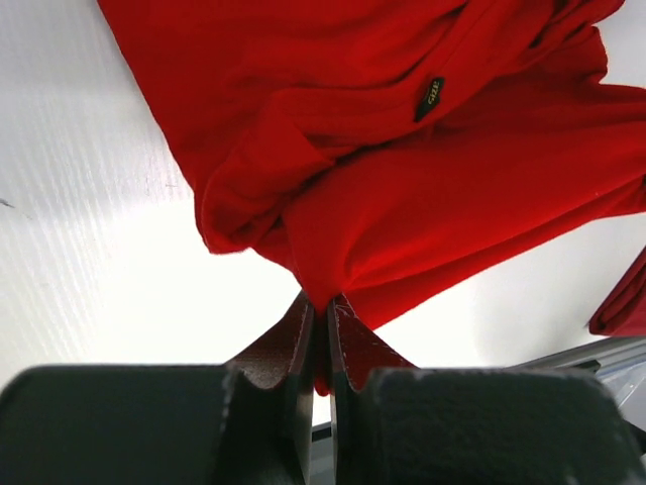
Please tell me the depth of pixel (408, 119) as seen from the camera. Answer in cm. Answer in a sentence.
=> Along the camera's viewing axis, pixel (408, 119) is 17.6 centimeters out.
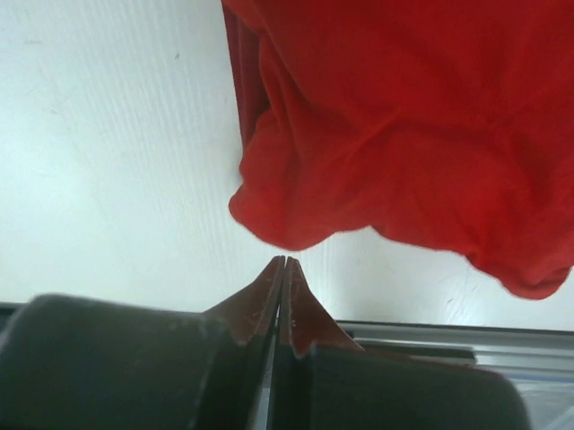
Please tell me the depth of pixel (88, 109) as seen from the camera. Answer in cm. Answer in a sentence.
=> Along the camera's viewing axis, pixel (88, 109) is 22.5 centimeters out.
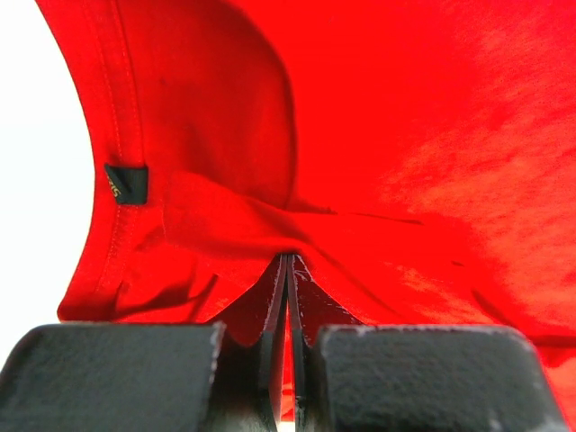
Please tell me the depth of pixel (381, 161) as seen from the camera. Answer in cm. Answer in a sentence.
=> Along the camera's viewing axis, pixel (381, 161) is 14.4 centimeters out.
